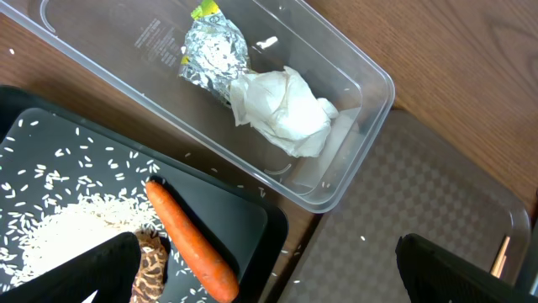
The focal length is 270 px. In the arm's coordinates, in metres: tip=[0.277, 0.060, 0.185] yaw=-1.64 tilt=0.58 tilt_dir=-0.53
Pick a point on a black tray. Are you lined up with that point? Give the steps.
Black tray: pixel (224, 210)
Going straight down, the gripper lands at: (215, 193)
Offset right in the image ≈ 0.010 m
Offset up in the image ≈ -0.017 m
Image right, in the arm's axes = (cos(yaw), sin(yaw)) = (cos(-1.64), sin(-1.64)) = (-0.069, -0.998)
Image up, in the arm's axes = (-sin(yaw), cos(yaw)) = (0.998, -0.069)
Move = offset right * image right + offset up * image up = 0.010 * (-0.069, -0.998) + (-0.017) * (0.998, -0.069) = (-0.018, -0.009) m
New position = tip + move = (0.277, 0.060) + (-0.018, -0.009) = (0.259, 0.051) m
Length of the move = sqrt((-0.018)^2 + (-0.009)^2) = 0.02012 m
Lined up (within 0.02 m)? 0.02012 >= 0.02, so no
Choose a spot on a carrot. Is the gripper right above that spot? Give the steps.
Carrot: pixel (213, 273)
Going straight down, the gripper lands at: (215, 193)
Offset right in the image ≈ -0.002 m
Offset up in the image ≈ -0.070 m
Image right, in the arm's axes = (cos(yaw), sin(yaw)) = (cos(-1.64), sin(-1.64)) = (-0.069, -0.998)
Image up, in the arm's axes = (-sin(yaw), cos(yaw)) = (0.998, -0.069)
Move = offset right * image right + offset up * image up = -0.002 * (-0.069, -0.998) + (-0.070) * (0.998, -0.069) = (-0.070, 0.007) m
New position = tip + move = (0.277, 0.060) + (-0.070, 0.007) = (0.207, 0.067) m
Length of the move = sqrt((-0.070)^2 + 0.007^2) = 0.070 m
Lined up (within 0.02 m)? 0.070 >= 0.02, so no
